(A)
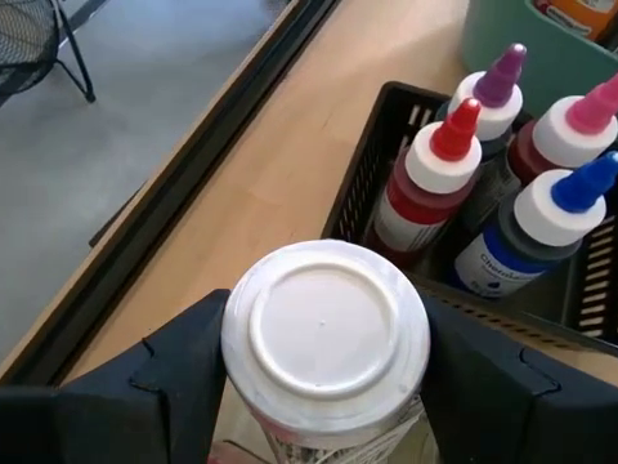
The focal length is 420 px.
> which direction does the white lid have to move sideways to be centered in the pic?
left
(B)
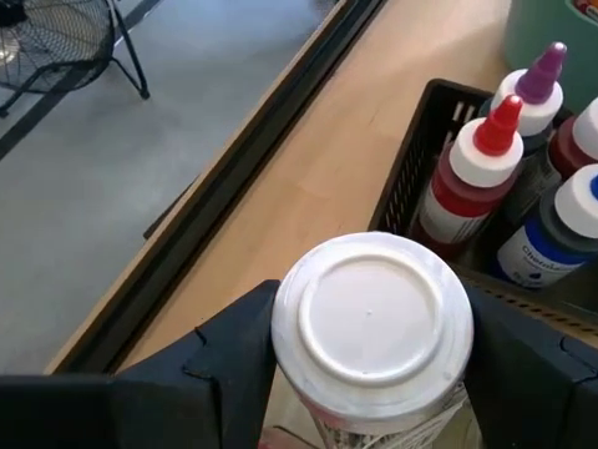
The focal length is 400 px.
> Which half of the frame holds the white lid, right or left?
right
